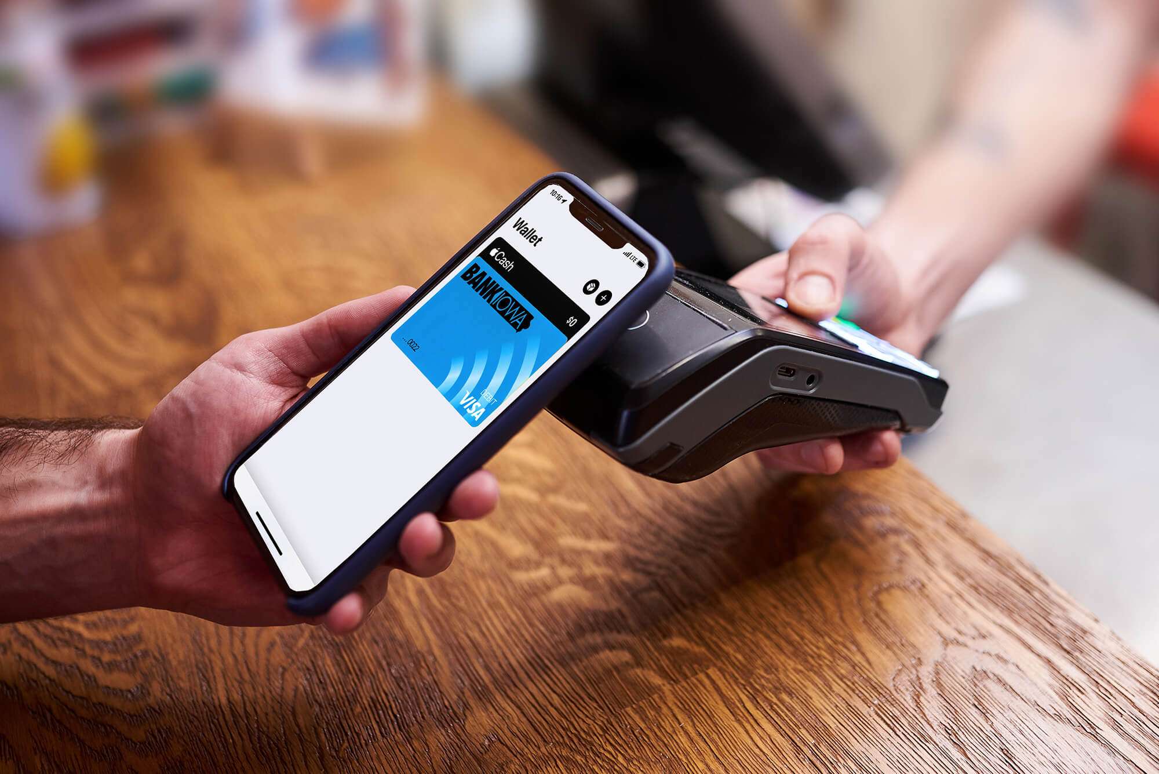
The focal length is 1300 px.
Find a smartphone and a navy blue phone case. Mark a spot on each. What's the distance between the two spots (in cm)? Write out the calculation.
Smartphone: pixel (441, 385), depth: about 37.4 cm
Navy blue phone case: pixel (492, 430), depth: about 35.9 cm
Gap in the image plane: about 2.0 cm
Depth gap = 37.4 - 35.9 = 1.5 cm
Total distance = sqrt(gap in the image plane^2 + depth gap^2) = sqrt(2.0^2 + 1.5^2) = 2.5 cm
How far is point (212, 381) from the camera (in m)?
0.403
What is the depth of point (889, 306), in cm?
48.9
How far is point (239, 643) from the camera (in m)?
0.393
